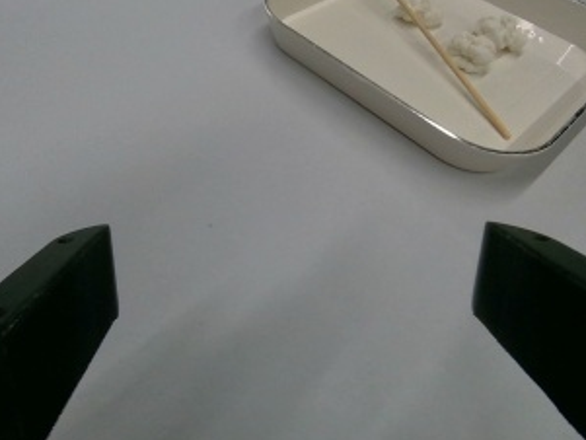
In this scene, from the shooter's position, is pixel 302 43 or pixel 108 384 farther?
pixel 302 43

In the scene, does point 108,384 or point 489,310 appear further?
point 108,384

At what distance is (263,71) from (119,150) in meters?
0.082

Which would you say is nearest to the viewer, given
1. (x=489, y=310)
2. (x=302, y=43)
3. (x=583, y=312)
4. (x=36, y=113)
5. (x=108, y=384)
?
(x=583, y=312)

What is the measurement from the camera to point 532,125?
20.6cm

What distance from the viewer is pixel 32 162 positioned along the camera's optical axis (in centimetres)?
15.4

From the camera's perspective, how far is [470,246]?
0.536 ft

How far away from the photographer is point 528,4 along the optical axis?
256 millimetres

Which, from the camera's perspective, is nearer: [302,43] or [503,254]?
[503,254]

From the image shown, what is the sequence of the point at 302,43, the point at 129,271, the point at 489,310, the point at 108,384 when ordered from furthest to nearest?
1. the point at 302,43
2. the point at 129,271
3. the point at 108,384
4. the point at 489,310

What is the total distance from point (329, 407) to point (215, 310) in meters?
0.045

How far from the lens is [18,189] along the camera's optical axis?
0.147 metres

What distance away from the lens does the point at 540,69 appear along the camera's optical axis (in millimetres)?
234

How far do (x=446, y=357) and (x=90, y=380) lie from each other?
0.353 ft

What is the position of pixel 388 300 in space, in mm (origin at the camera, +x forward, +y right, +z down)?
(145, 31, 27)

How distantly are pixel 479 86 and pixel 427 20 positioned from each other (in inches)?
2.14

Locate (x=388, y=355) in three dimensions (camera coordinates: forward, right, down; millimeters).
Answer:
(134, 29, 42)

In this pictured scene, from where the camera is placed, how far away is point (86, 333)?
7.8 centimetres

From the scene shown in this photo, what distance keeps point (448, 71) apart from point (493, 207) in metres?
0.085

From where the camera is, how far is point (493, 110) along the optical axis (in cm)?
20.9

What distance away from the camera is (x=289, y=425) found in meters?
0.118

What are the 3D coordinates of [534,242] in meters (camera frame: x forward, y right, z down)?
(0.085, 0.045, 0.004)

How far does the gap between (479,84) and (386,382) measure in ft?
0.525
